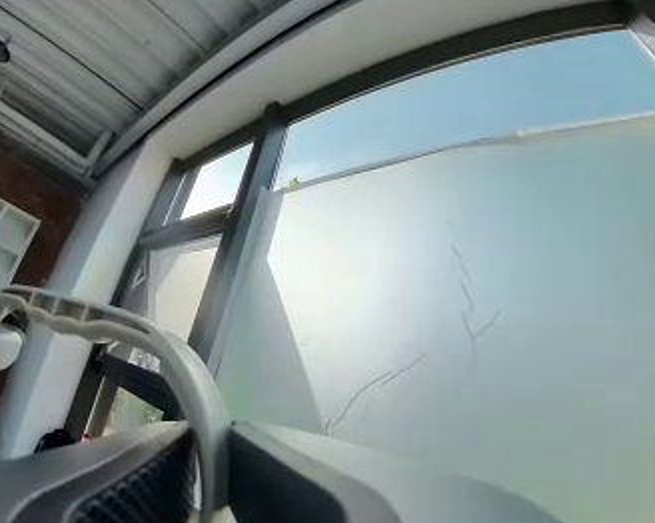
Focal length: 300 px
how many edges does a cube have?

a cube has 12 edges.

distance from point (80, 230) to the point at (194, 374)? No need to be exact.

about 97 inches

For the point at (194, 374) and point (254, 212), which is farther from the camera?

point (254, 212)

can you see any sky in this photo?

yes, some blue sky shows through the top of the window.

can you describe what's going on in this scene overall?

this is an indoor view looking up at a tall window with dark frames and a big pale, cloudy-looking panel. a ridged grey ceiling is at the top left, above a white column. dark gripper parts and a curved off-white piece fill the bottom of the view.

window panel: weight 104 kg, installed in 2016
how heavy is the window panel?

the window panel weighs 104 kg.

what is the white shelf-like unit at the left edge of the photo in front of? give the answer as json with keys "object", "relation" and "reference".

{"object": "white shelf-like unit", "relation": "in front of", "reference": "reddish-brown wall"}

